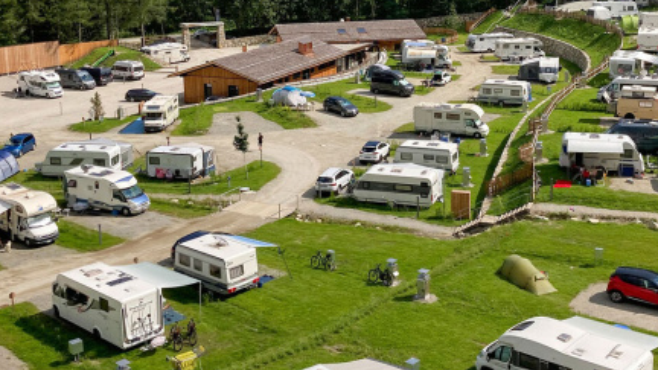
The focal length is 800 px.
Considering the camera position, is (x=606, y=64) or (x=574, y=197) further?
(x=606, y=64)

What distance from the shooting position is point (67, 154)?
152 feet

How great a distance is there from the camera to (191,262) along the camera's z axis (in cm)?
3036

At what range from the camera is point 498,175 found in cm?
4177

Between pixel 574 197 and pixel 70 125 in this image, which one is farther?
pixel 70 125

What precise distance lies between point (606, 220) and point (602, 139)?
21.8ft

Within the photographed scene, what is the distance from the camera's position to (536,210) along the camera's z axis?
3602 cm

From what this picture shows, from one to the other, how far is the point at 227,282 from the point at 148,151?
2172 centimetres

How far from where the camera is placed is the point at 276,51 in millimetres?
77397

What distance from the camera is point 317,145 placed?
5243cm

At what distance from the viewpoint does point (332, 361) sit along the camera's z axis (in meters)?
23.6

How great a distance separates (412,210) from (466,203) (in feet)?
10.2

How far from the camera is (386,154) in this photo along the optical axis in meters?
47.2

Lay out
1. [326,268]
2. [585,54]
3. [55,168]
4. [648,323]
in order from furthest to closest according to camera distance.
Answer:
[585,54] > [55,168] > [326,268] > [648,323]

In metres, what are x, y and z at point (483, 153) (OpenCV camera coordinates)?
(9.31, -1.93, 47.67)

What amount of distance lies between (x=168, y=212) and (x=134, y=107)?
30320 mm

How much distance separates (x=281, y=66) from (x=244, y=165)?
26763mm

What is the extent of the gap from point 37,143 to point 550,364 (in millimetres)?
44251

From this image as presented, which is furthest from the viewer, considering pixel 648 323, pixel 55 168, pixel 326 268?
pixel 55 168

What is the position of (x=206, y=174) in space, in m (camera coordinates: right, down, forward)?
(-6.96, -0.62, 46.47)

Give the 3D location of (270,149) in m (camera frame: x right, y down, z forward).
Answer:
(-3.71, -2.25, 51.63)

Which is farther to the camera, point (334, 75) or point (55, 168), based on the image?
point (334, 75)

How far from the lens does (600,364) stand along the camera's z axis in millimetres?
19036
